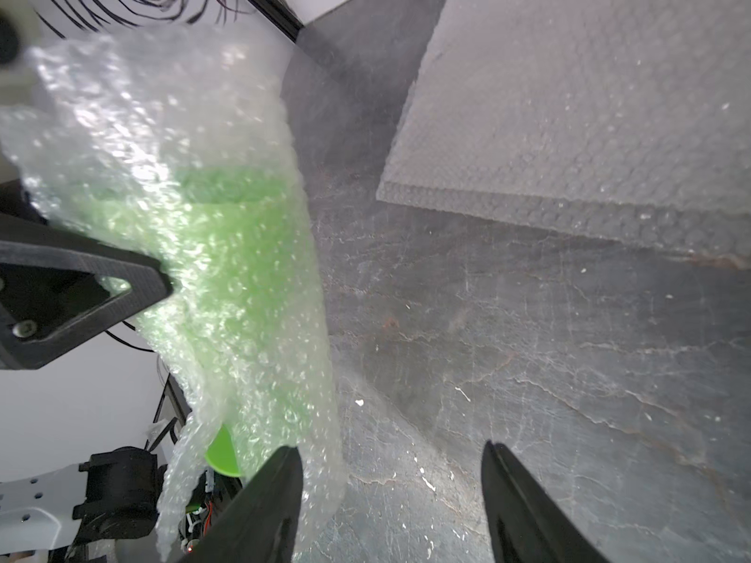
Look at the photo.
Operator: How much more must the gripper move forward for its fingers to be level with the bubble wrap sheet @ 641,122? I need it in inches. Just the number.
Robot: 6.6
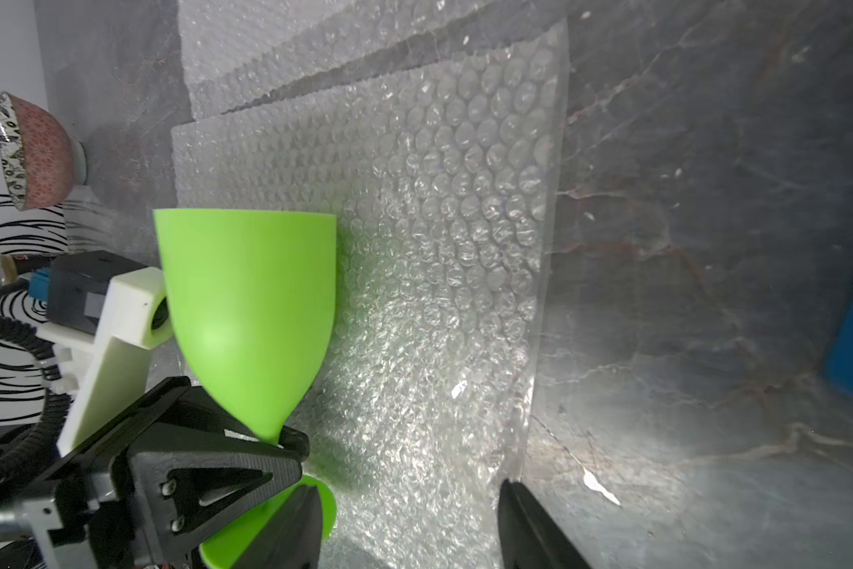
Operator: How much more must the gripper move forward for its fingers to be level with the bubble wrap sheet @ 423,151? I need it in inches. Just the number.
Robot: 4.5
